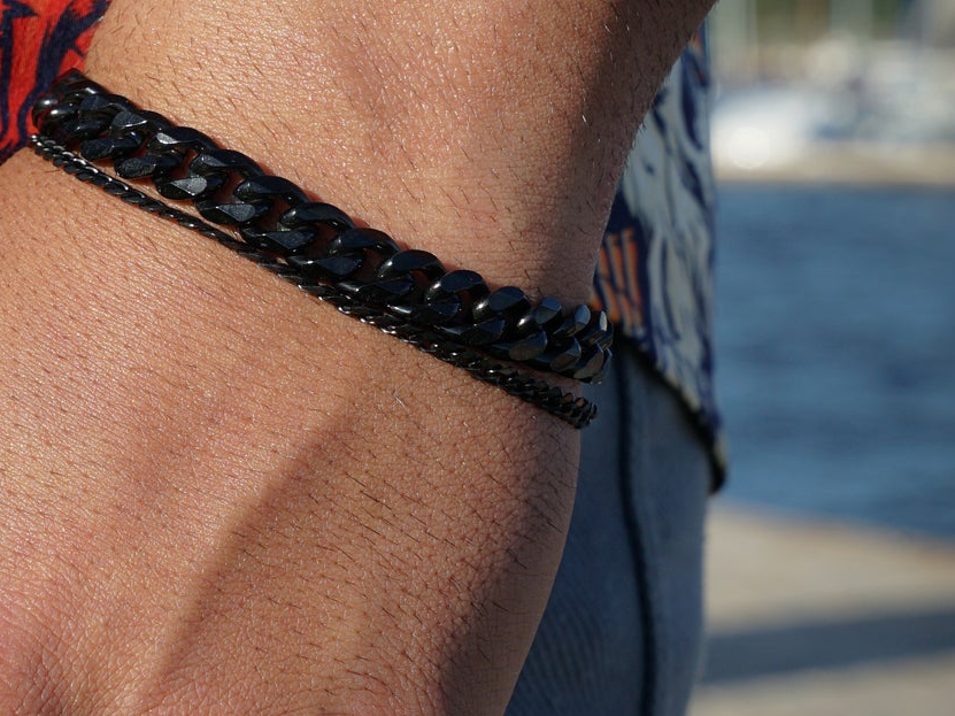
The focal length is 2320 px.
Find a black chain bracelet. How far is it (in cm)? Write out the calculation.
Position in the image: (326, 249)
Edge pixels: (38, 102), (594, 382)
Size in pixels = sqrt((594 - 38)^2 + (382 - 102)^2) = 623 px
Actual size: about 6.9 cm
Distance from the camera = focal length * actual size / size in pixels = 2320 * 6.9 / 623 = 25.7 cm
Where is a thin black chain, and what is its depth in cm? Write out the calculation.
Position in the image: (314, 282)
Edge pixels: (36, 115), (587, 424)
Size in pixels = sqrt((587 - 36)^2 + (424 - 115)^2) = 632 px
Actual size: about 7.0 cm
Distance from the camera = focal length * actual size / size in pixels = 2320 * 7.0 / 632 = 25.7 cm
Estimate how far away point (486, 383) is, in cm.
25.9
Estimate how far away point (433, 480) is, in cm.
25.5
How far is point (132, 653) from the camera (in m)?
0.247
